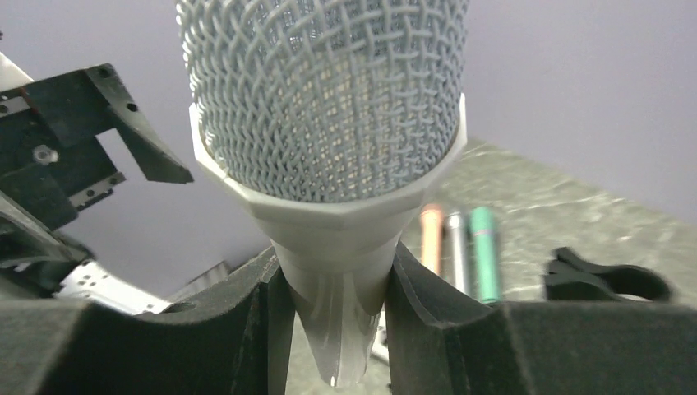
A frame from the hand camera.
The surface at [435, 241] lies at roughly 68cm from the camera.
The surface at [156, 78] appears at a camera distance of 64cm.
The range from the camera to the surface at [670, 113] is 53cm.
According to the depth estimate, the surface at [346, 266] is 8cm from the camera.
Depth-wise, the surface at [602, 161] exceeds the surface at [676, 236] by 9cm.
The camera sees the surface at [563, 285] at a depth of 33cm.
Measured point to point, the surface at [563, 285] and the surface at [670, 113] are 40cm apart.
